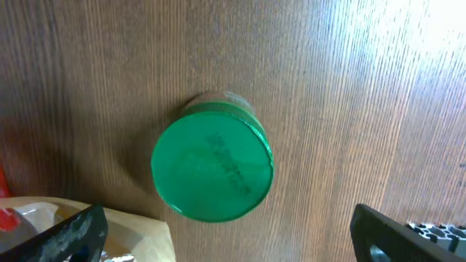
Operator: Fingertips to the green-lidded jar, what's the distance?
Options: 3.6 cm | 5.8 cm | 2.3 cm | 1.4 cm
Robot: 3.6 cm
